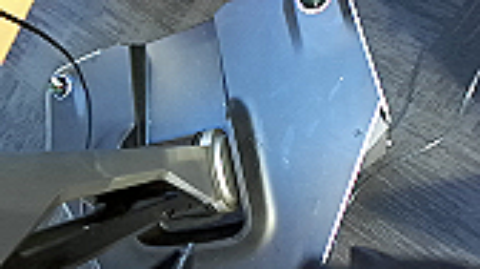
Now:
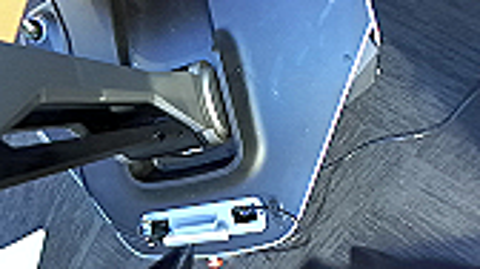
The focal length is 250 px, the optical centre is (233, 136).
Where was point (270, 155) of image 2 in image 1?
[279, 227]
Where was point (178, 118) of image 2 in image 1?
[189, 193]
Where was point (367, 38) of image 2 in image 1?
[378, 114]
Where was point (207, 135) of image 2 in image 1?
[215, 205]
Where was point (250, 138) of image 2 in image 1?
[259, 207]
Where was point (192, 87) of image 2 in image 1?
[204, 159]
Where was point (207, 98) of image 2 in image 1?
[218, 170]
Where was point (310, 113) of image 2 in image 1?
[321, 185]
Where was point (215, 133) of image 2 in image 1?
[224, 202]
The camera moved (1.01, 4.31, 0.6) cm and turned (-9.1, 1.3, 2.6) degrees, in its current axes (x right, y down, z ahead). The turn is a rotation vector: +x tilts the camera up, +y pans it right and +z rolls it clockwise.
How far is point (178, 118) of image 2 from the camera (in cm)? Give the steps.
Same point in image 1: (189, 193)
Lens distortion: small
Corrected for the turn = (189, 193) rotated by (9.1, -1.3, -2.6) degrees = (186, 155)
Disparity in y = 155 − 118 = 37 px
Pixels from centre = 155 − 136 = 19 px
Depth = (focal length × move down − pixels from centre × move ahead) / disparity = (250 × 4.31 − 19 × 0.6) / 37 = (1077.5 − 11.4) / 37 = 1066.1 / 37 = 28.8 cm
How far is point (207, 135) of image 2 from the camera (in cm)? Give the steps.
Same point in image 1: (215, 205)
Lens distortion: small
Corrected for the turn = (215, 205) rotated by (9.1, -1.3, -2.6) degrees = (212, 165)
Disparity in y = 165 − 135 = 30 px
Pixels from centre = 165 − 136 = 29 px
Depth = (focal length × move down − pixels from centre × move ahead) / disparity = (250 × 4.31 − 29 × 0.6) / 30 = (1077.5 − 17.4) / 30 = 1060.1 / 30 = 35.3 cm
